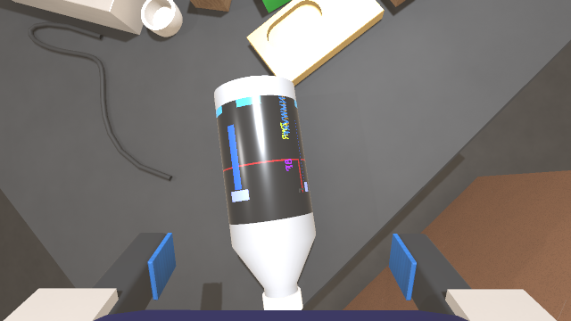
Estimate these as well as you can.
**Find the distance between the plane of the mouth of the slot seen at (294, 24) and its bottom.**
0.7 cm.

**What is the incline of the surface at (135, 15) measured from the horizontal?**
90°.

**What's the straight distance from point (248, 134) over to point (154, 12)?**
19.2 cm.

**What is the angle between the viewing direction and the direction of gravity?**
11°.

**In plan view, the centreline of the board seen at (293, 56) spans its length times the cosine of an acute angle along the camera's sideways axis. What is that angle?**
36°.

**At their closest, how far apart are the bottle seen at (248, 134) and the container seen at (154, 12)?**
9.9 cm.

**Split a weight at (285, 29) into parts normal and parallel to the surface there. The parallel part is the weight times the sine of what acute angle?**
0°.

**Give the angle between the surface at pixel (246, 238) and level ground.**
22°.

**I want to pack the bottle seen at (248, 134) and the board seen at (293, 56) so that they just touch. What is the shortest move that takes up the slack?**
0.6 cm.

